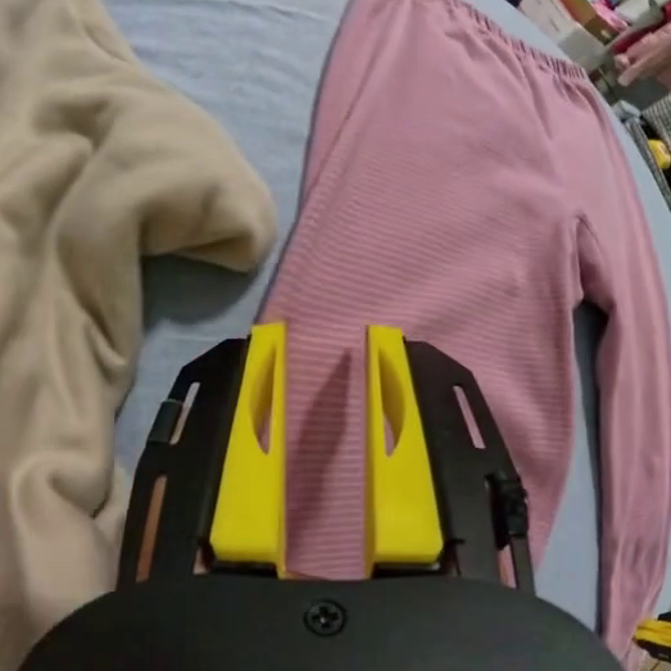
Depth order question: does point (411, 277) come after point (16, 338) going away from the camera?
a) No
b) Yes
b)
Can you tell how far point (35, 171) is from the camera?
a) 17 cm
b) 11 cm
b)
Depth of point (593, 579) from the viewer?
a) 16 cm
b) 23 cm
b)
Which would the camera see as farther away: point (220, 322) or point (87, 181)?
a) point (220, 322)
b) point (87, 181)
a)
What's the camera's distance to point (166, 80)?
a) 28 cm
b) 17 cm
b)
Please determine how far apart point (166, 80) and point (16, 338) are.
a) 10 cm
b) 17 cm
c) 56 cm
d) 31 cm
b)
